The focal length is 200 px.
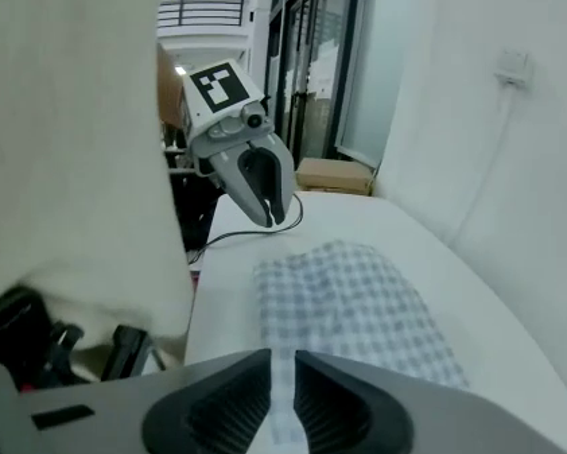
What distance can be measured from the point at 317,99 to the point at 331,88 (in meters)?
0.388

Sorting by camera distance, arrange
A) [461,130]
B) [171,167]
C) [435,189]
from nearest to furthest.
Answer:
1. [461,130]
2. [435,189]
3. [171,167]

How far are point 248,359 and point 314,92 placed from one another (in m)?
2.297

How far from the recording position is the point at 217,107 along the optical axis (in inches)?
7.83

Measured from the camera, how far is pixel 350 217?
54.4 centimetres

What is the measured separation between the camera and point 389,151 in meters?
0.702

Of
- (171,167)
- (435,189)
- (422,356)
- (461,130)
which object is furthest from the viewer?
(171,167)

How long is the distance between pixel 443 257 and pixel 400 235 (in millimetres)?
122

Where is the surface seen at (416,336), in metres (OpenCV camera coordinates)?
(0.178, 0.140, 0.216)

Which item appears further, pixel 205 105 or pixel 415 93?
pixel 415 93

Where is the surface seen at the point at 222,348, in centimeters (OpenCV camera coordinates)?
(-7.2, 13.9, 20.6)

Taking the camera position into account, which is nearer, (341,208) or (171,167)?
(341,208)

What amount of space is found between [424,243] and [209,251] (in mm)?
513

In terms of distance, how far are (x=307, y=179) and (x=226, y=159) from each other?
0.564 m

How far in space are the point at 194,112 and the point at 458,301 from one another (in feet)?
1.592

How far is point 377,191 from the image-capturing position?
0.781m

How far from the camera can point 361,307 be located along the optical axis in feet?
0.831

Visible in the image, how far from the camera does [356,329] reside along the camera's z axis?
22.5 cm

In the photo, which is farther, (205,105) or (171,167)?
(171,167)

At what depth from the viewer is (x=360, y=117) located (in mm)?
1346

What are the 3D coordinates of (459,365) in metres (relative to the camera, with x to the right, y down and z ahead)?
(0.232, 0.173, 0.176)

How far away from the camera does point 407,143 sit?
2.059ft

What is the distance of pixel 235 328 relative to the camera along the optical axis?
232mm
